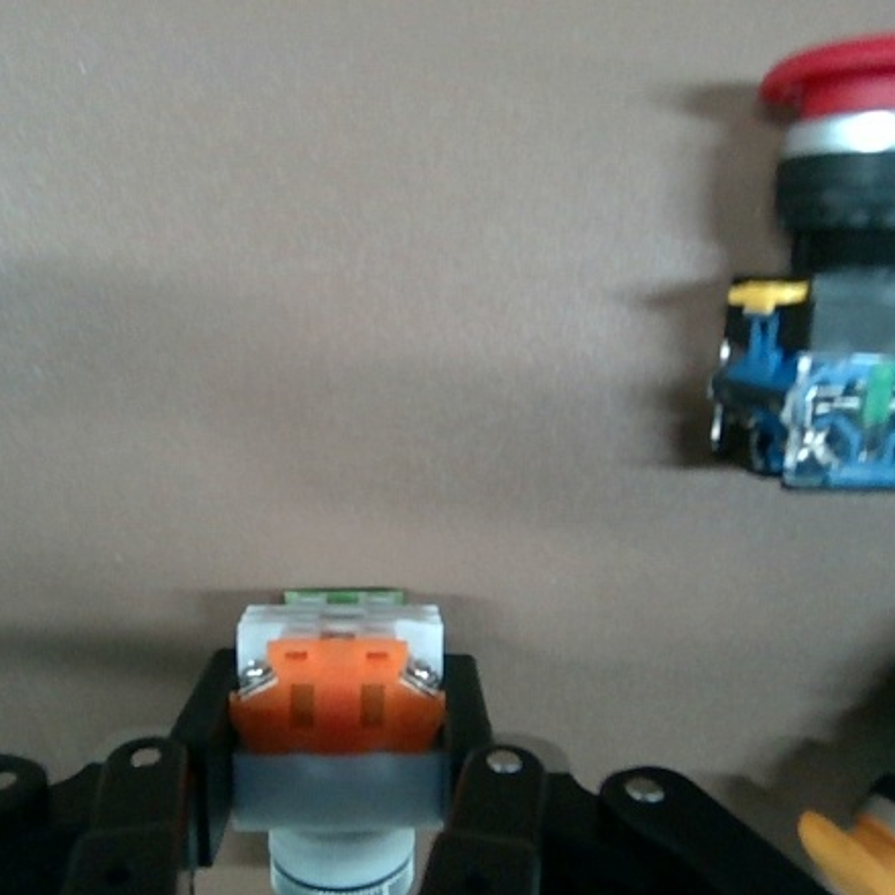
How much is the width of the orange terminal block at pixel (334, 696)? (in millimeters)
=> 20 millimeters
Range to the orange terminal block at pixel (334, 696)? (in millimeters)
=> 135 millimeters
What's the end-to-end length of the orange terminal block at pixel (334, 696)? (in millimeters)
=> 37 millimeters
